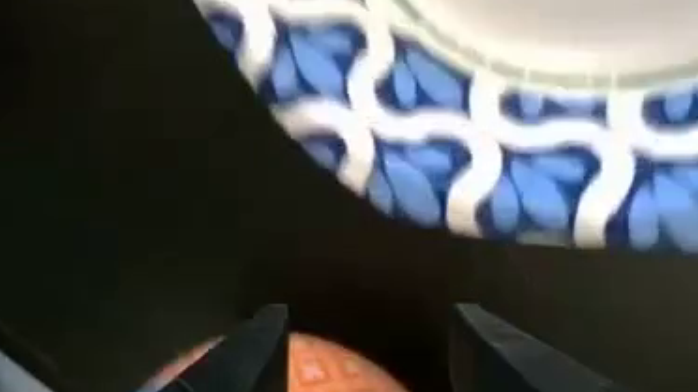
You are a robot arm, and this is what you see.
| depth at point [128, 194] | 22.8 centimeters |
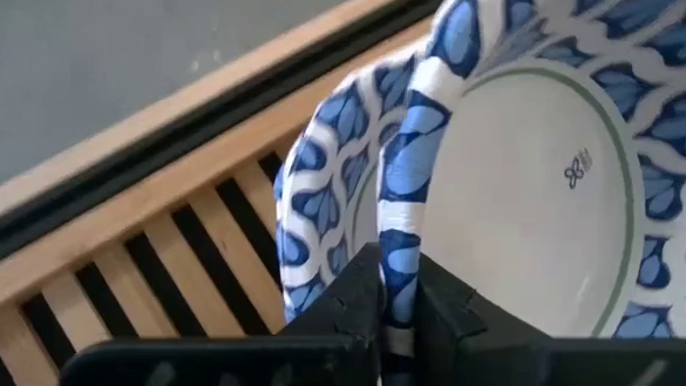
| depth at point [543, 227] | 14.5 centimeters |
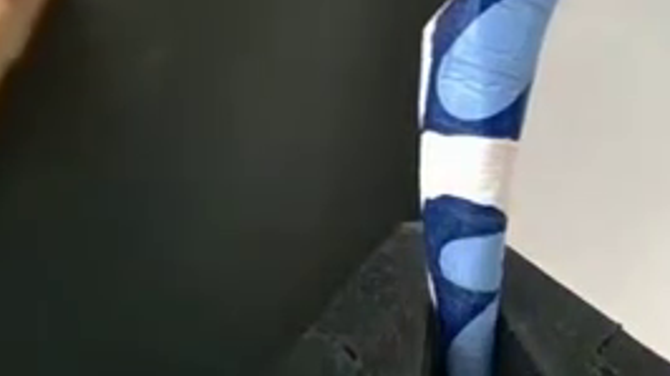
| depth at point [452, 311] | 8.1 centimeters |
